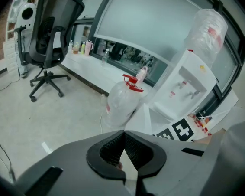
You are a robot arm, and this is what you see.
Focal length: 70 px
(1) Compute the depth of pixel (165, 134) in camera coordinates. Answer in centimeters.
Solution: 13.6 cm.
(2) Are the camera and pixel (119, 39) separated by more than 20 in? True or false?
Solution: True.
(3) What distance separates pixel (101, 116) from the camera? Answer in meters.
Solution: 0.704 m.
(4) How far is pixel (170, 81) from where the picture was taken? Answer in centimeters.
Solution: 33.0 cm.
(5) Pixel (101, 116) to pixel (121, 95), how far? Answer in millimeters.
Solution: 420 mm.
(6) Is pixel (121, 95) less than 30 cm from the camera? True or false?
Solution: False.
